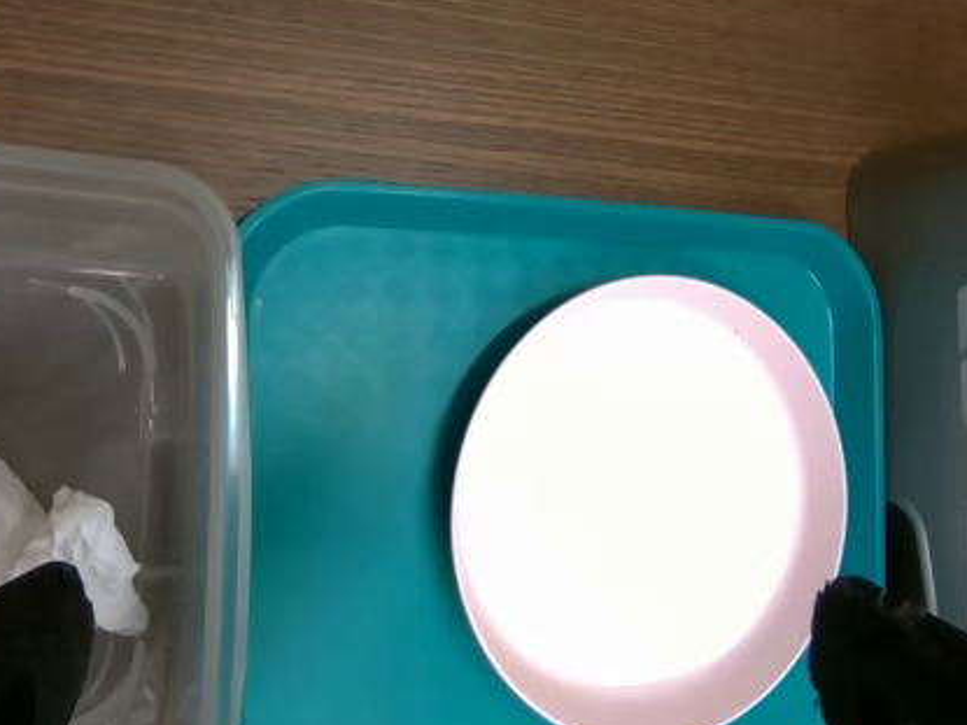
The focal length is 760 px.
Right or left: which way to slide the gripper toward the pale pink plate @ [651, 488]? right
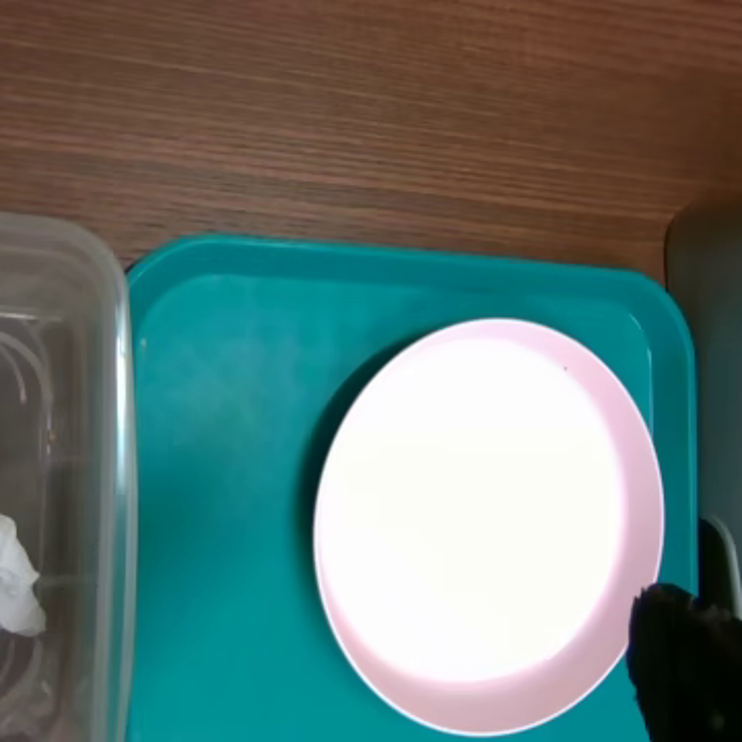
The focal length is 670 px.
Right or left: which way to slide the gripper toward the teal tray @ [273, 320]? left
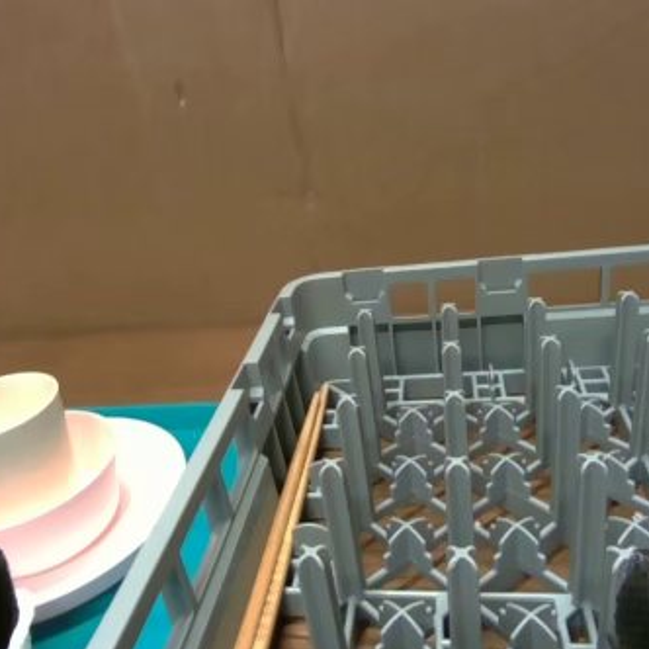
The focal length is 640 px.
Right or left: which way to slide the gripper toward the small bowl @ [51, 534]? left
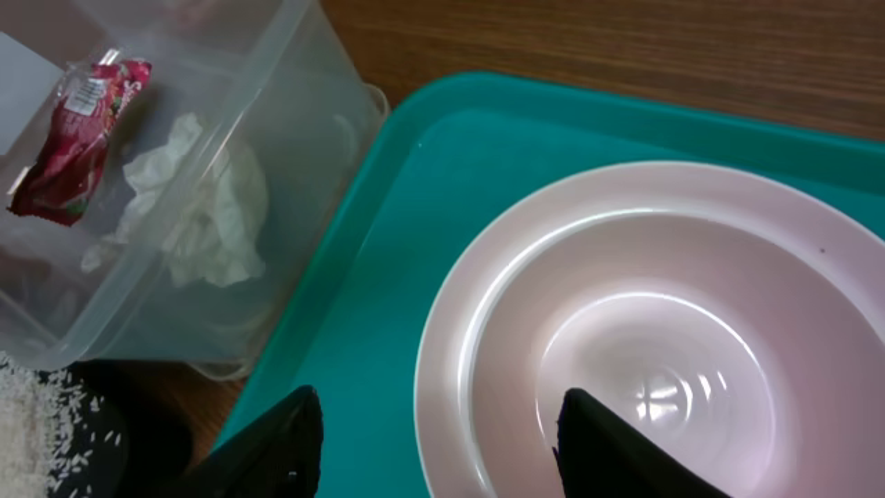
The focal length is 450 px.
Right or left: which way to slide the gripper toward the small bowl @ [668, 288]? right
